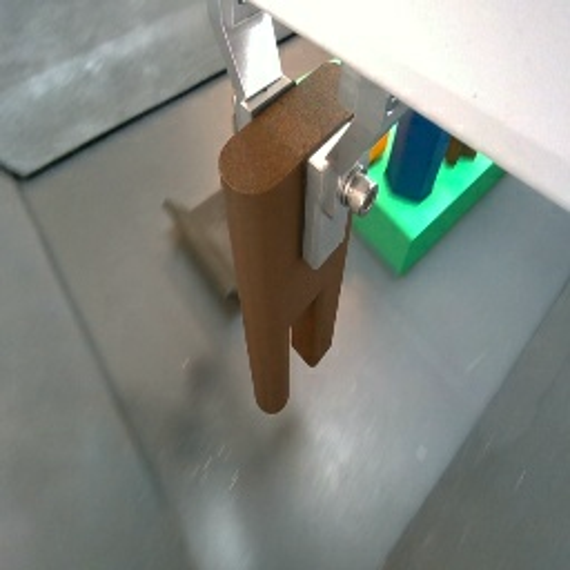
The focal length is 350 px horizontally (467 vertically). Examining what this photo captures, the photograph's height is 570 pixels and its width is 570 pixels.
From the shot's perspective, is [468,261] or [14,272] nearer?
[14,272]

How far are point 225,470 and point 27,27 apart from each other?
1.539 feet

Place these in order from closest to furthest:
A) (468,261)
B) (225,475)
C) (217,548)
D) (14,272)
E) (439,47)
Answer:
(439,47) < (217,548) < (225,475) < (14,272) < (468,261)

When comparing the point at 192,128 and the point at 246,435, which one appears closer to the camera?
the point at 246,435

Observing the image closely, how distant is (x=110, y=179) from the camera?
17.44 inches

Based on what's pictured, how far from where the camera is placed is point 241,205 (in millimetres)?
116

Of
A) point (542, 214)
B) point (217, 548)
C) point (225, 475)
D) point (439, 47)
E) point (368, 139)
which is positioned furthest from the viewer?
point (542, 214)

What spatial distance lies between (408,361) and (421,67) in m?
0.30

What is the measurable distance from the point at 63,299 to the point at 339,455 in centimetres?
28.9

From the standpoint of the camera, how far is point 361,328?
0.35 m

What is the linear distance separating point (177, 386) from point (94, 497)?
9.8 cm

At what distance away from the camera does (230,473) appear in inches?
11.36

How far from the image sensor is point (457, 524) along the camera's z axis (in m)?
0.25

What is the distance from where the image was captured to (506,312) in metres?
0.36

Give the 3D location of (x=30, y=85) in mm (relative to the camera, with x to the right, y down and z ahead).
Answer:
(-312, -188, 433)

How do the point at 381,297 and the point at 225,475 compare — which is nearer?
the point at 225,475

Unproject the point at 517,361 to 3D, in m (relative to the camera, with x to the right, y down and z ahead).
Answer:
(0.226, 0.055, 0.326)

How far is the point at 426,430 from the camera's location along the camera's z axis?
1.003 feet

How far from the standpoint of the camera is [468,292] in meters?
0.37

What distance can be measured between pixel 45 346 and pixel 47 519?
122 mm

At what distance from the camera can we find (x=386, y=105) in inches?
3.63

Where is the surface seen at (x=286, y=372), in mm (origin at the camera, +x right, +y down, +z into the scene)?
(5, 39, 205)

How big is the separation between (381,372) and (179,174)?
30.7cm
